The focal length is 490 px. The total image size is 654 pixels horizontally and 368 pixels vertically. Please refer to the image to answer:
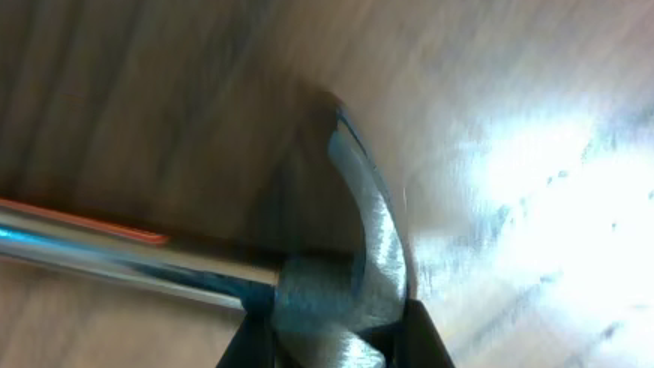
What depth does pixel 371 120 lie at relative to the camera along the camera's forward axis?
8.2 cm

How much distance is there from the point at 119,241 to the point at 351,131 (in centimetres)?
4.7

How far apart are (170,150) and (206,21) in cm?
2.3

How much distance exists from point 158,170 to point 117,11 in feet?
0.090

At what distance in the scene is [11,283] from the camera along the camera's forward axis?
0.096 metres

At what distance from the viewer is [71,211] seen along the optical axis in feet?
0.290

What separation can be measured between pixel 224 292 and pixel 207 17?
4.9 centimetres

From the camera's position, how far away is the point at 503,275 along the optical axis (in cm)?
9.6

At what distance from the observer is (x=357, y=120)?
8.2 centimetres

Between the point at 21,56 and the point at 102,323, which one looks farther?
the point at 102,323

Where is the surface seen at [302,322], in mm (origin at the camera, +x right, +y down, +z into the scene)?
(-4, 23, 83)

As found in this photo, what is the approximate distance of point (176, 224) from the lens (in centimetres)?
9.0

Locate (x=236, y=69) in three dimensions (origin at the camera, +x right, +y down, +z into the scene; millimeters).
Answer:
(-15, -19, 78)

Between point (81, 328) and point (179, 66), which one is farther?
point (81, 328)

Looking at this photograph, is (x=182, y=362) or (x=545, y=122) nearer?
(x=545, y=122)

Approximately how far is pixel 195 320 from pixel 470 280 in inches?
2.20

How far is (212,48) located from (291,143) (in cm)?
2.0

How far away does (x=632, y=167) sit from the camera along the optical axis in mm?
87

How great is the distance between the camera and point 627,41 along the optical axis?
78 millimetres

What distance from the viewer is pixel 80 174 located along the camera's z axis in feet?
0.280

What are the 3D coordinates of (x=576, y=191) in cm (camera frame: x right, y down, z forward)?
(4.4, 0.1, 8.9)
